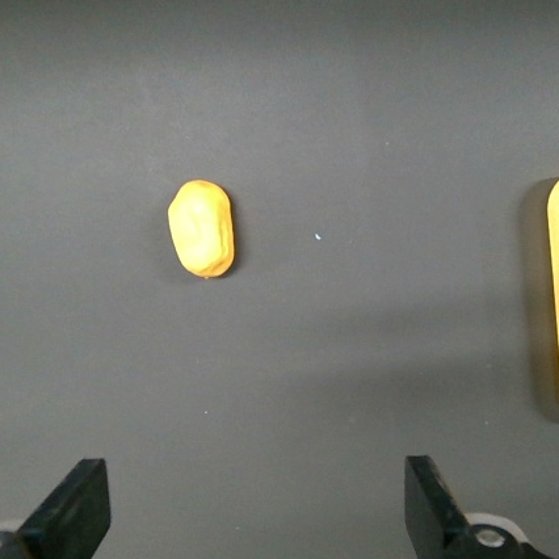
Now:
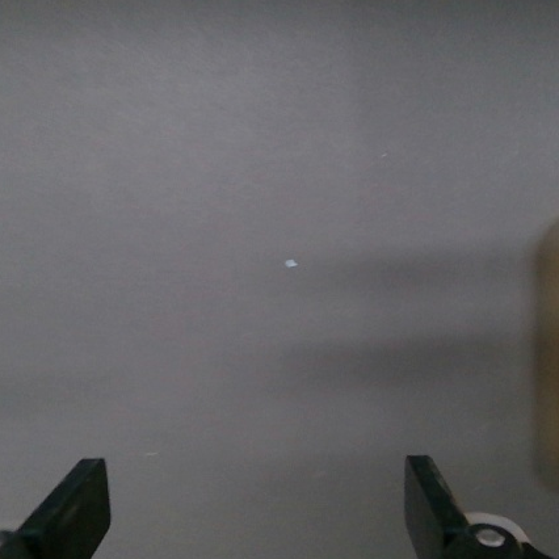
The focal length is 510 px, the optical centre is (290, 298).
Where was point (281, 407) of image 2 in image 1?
[315, 362]
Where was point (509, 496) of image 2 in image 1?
[515, 429]
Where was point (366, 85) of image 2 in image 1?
[369, 90]
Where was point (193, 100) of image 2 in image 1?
[231, 109]
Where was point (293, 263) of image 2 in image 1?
[318, 236]
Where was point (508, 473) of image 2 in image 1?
[512, 408]
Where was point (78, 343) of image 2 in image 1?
[140, 317]
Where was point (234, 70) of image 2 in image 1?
[263, 83]
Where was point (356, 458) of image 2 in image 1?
[381, 403]
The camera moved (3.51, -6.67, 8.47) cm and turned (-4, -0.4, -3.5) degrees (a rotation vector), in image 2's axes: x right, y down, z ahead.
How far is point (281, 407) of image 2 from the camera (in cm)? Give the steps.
In image 1: (315, 362)
Lens distortion: small
Without the rotation = (315, 362) rotated by (4, 0.4, 3.5) degrees = (316, 328)
Parallax in y = 328 - 407 = -79 px
Pixels from centre = 328 - 298 = 30 px
Depth = (focal length * move down - pixels from centre * move ahead) / parallax = (510 * (-6.67) - 30 * 8.47) / (-79) = (-3401.7 - 254.1) / (-79) = -3655.8 / (-79) = 46.3 cm
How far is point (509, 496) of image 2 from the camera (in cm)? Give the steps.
In image 1: (515, 429)
Lens distortion: small
Without the rotation = (515, 429) rotated by (4, 0.4, 3.5) degrees = (508, 405)
Parallax in y = 405 - 496 = -91 px
Pixels from centre = 405 - 298 = 107 px
Depth = (focal length * move down - pixels from centre * move ahead) / parallax = (510 * (-6.67) - 107 * 8.47) / (-91) = (-3401.7 - 906.29) / (-91) = -4307.99 / (-91) = 47.3 cm
